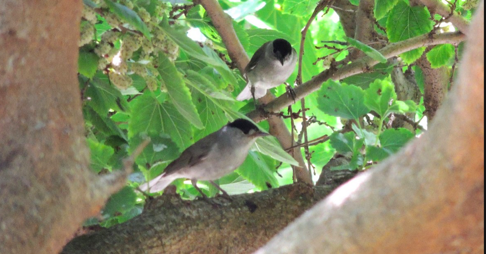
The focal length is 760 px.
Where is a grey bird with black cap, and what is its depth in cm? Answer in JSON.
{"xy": [210, 156], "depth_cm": 81.4}
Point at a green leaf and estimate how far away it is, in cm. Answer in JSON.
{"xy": [178, 91], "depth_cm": 68.5}
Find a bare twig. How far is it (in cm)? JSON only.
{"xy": [359, 68], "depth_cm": 84.1}
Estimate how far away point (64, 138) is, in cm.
53.8
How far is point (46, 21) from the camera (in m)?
0.55
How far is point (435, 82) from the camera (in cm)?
92.2
